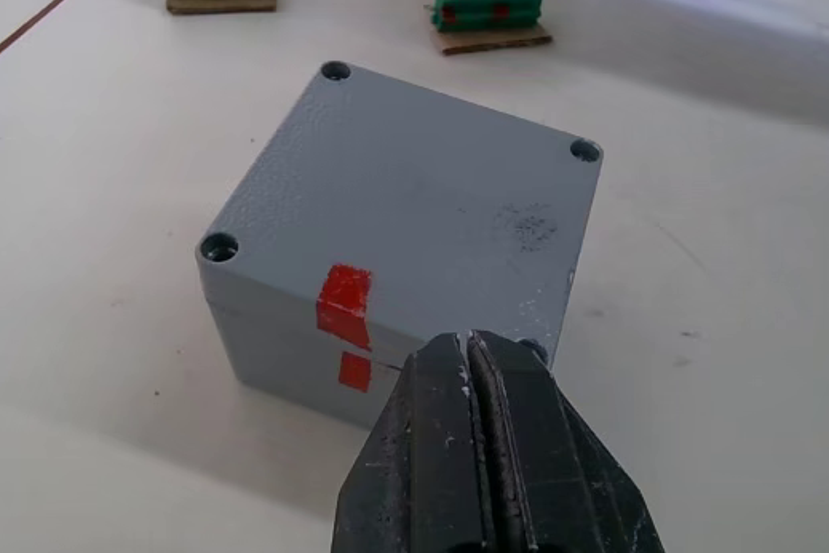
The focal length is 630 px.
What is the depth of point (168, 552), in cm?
14.6
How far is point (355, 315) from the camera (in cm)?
12.5
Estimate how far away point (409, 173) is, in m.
0.147
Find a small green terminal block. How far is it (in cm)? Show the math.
Location: (516, 8)
Edge pixels: (433, 11), (540, 6)
Size in pixels = √((540 − 433)² + (11 − 6)²) = 107 px
Actual size ≈ 4.6 cm
Distance = focal length × actual size ÷ size in pixels = 630 × 4.6 ÷ 107 = 27.1 cm
